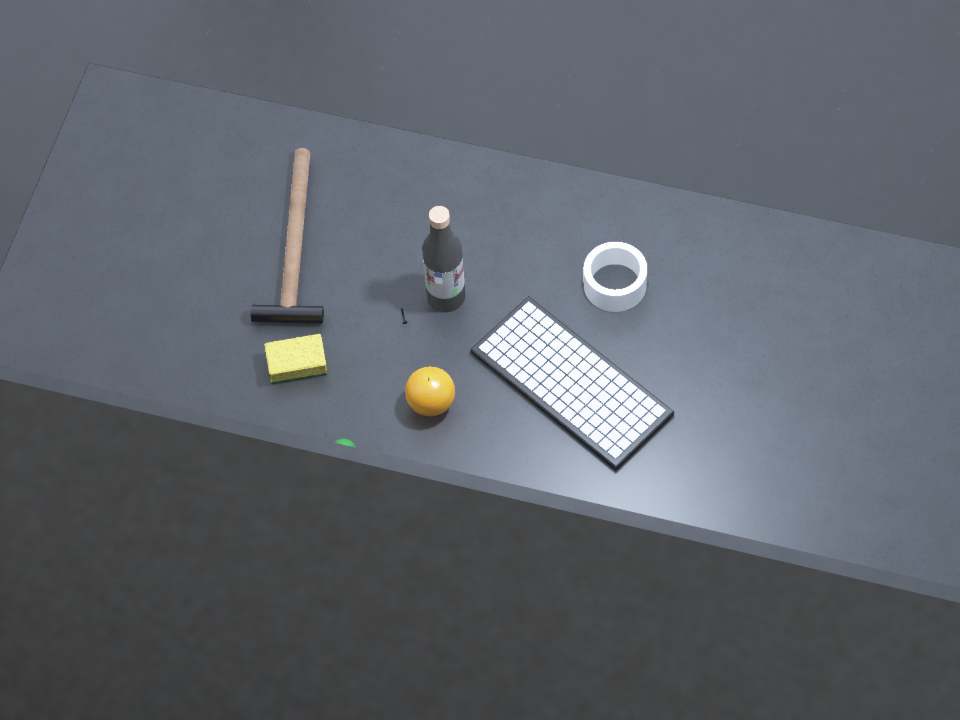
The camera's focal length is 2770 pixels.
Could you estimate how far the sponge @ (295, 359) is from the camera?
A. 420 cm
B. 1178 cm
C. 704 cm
A
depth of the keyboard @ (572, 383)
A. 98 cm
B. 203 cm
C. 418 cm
C
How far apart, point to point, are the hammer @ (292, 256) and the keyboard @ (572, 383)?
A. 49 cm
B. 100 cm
A
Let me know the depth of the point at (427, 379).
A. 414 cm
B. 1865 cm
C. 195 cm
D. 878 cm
A
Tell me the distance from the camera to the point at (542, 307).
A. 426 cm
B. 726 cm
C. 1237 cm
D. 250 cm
A
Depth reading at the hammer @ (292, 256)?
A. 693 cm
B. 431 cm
B
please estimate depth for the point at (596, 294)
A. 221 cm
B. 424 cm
B
